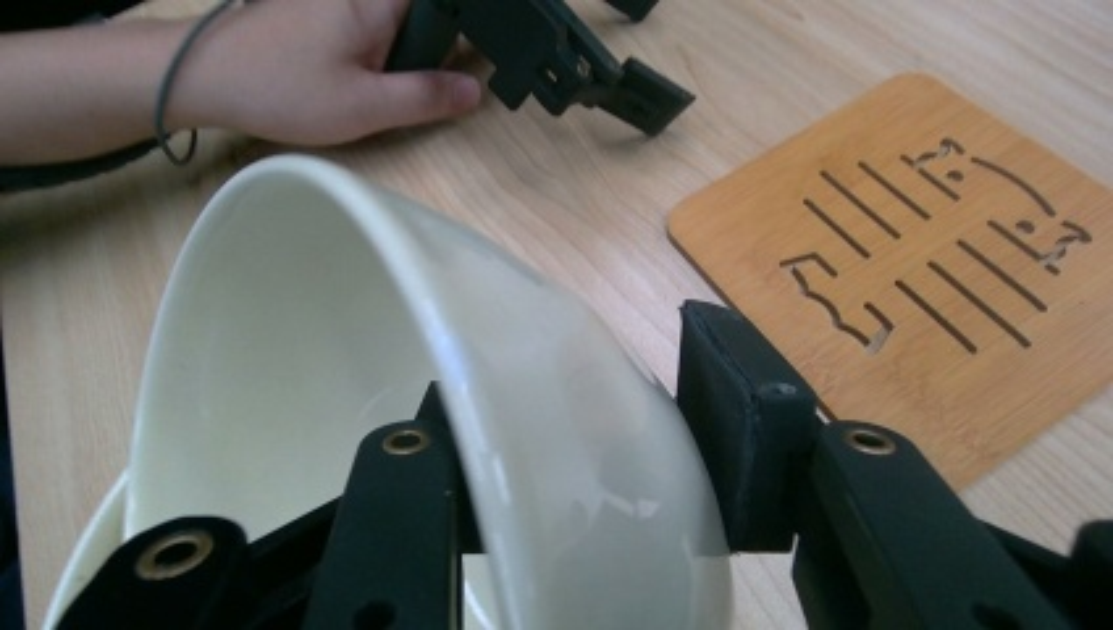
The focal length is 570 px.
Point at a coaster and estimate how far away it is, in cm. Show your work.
Position in the image: (901, 242)
Edge pixels: (811, 128), (1070, 411)
Apparent span = √((1070 − 811)² + (411 − 128)²) = 384 px
True span ≈ 13.9 cm
Depth = focal length × true span / apparent span = 570 × 13.9 / 384 = 20.6 cm
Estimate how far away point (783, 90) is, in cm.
26.4
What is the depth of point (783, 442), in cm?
7.4
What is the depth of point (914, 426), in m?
0.183
